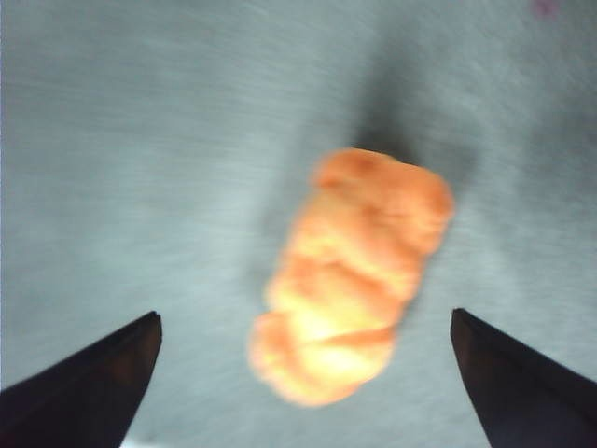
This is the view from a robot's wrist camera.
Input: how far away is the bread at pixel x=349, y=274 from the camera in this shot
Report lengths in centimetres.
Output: 15.8
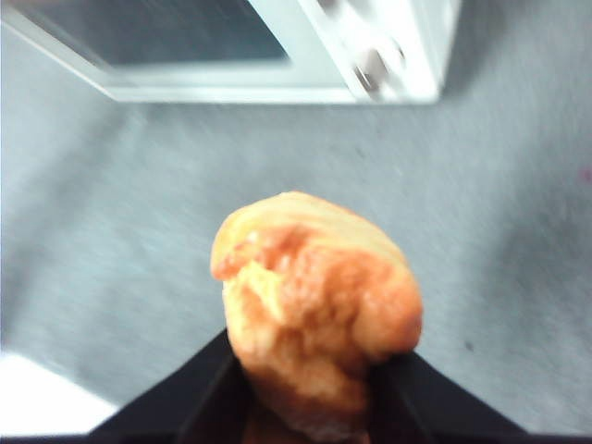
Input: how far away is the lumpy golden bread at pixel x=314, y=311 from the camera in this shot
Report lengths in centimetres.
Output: 7.9
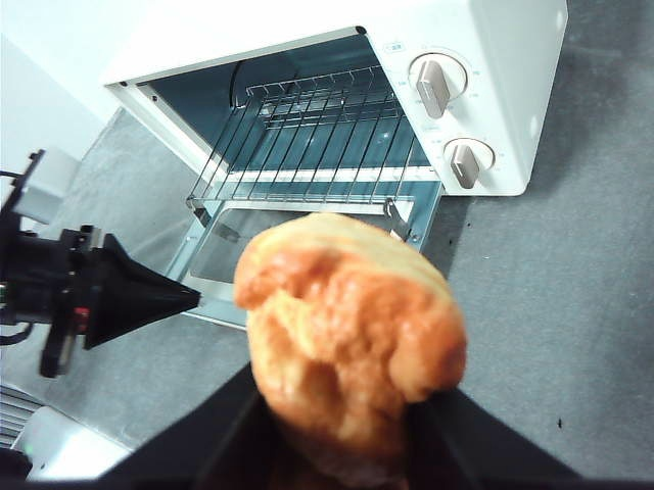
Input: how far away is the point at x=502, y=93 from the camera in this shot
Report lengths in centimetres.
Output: 29.1
